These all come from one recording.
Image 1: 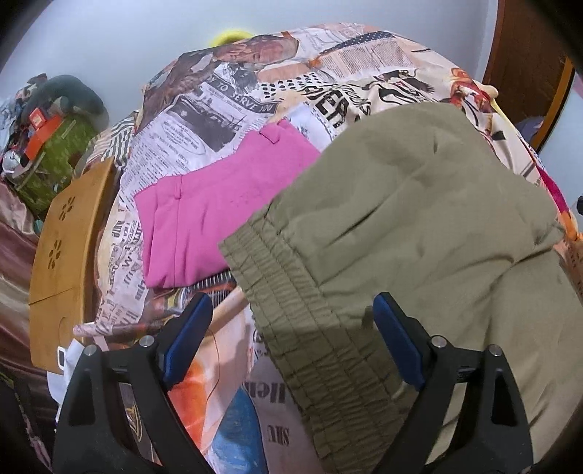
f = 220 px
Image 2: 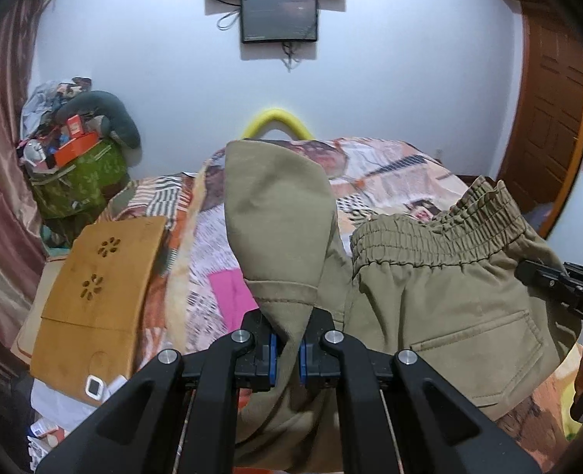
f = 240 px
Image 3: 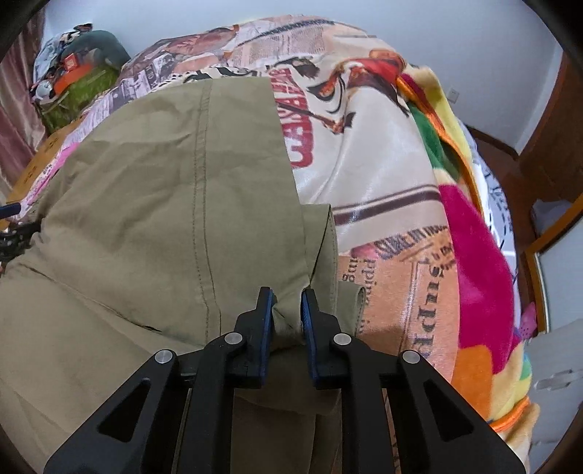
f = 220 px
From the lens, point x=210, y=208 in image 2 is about 54.0 cm away.
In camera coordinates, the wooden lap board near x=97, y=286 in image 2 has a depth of 40.1 cm.
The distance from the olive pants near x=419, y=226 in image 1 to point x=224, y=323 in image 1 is 18.6 cm.
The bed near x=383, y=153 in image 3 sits 13.8 cm from the camera.
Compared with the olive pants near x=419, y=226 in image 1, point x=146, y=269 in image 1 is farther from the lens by 6.5 cm.
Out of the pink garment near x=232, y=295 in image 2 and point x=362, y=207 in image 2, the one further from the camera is point x=362, y=207 in image 2.
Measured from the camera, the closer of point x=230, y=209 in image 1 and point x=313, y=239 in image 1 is point x=313, y=239 in image 1.
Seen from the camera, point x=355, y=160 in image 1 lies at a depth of 18.0 cm.
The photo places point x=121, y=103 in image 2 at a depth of 93.3 cm.
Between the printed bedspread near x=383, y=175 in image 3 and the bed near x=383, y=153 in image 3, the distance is 1.7 cm.
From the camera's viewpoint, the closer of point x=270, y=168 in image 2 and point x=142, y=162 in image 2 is point x=270, y=168 in image 2.
